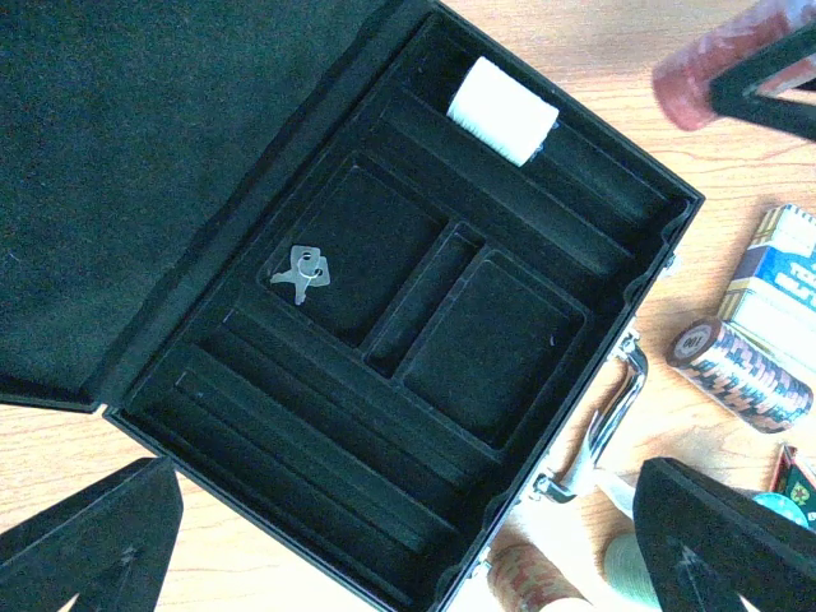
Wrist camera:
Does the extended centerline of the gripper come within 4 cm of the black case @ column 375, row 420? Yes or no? no
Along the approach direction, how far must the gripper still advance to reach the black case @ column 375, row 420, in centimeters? about 15.3 cm
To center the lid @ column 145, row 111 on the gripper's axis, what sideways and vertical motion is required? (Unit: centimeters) 10.6 cm to the left / 6.0 cm up
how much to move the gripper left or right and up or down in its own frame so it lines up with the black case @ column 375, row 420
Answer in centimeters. 1.7 cm to the left / 10.1 cm down
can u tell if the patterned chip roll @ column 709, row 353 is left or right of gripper right
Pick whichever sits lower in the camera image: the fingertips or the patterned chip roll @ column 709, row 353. the fingertips
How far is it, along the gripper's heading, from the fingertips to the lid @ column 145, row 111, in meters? about 0.143 m
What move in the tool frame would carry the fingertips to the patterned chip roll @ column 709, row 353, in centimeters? 17.3 cm to the right / 7.1 cm down / 17.5 cm forward
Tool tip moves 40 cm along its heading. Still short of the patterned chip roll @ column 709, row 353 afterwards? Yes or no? no
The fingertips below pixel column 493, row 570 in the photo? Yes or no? no
